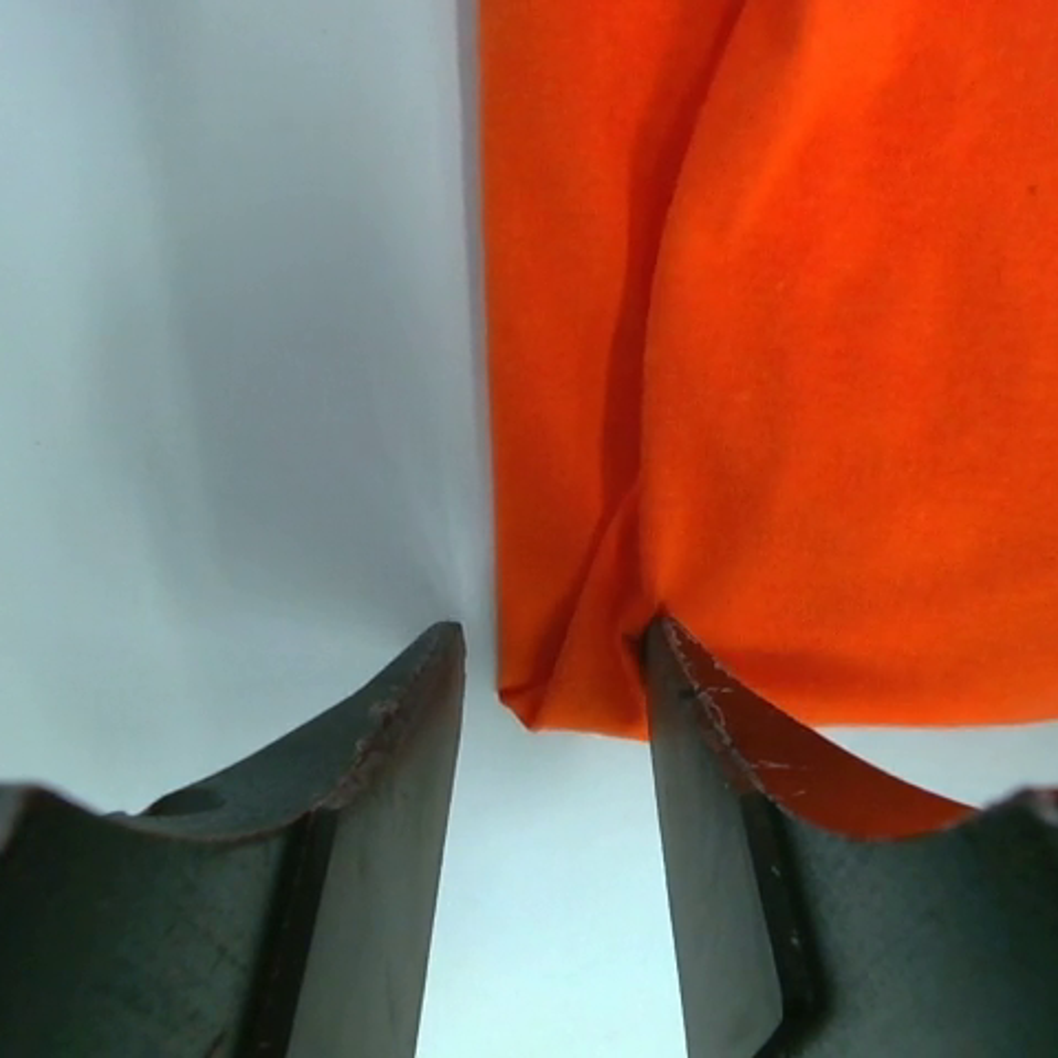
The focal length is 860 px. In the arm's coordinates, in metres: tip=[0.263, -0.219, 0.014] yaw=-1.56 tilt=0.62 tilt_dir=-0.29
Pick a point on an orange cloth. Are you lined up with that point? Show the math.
Orange cloth: at (871, 292)
Where the gripper would land if it went straight down: (545, 633)
Offset right in the picture ≈ 0.052 m
Offset up in the picture ≈ 0.057 m
Picture right, in the arm's axes = (cos(yaw), sin(yaw)) = (cos(-1.56), sin(-1.56)) = (0.011, -1.000)
Picture up, in the arm's axes = (-sin(yaw), cos(yaw)) = (1.000, 0.011)
Move = offset right * picture right + offset up * picture up = 0.052 * (0.011, -1.000) + 0.057 * (1.000, 0.011) = (0.058, -0.051) m
New position = tip + move = (0.263, -0.219) + (0.058, -0.051) = (0.321, -0.270) m
Length of the move = sqrt(0.058^2 + (-0.051)^2) = 0.077 m
Lined up (within 0.02 m)? 0.077 >= 0.02, so no
